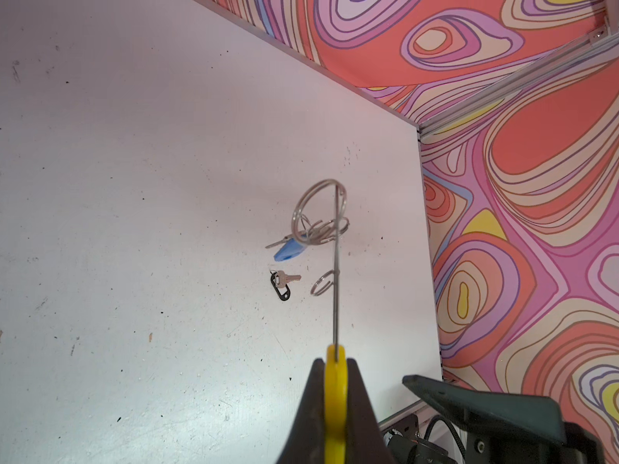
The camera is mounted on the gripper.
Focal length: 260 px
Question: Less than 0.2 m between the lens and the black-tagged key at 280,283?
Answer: No

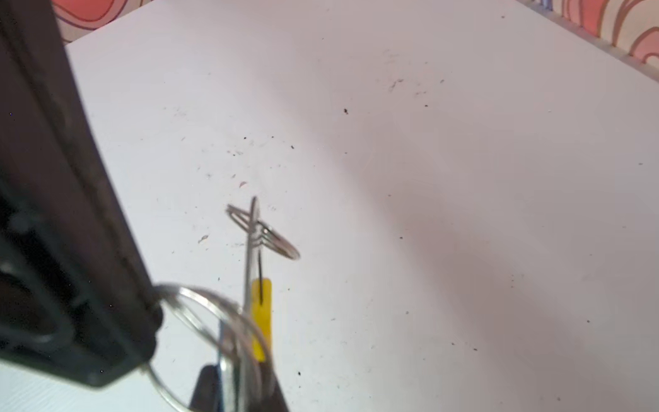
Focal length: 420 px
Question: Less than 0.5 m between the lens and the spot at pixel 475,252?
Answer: Yes

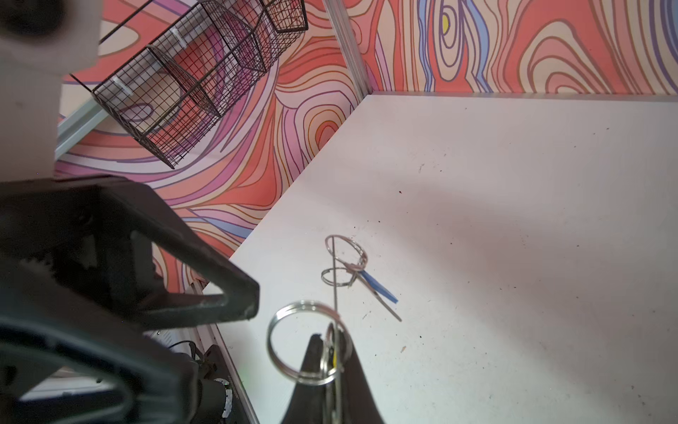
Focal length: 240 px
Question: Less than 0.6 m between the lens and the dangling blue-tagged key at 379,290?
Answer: Yes

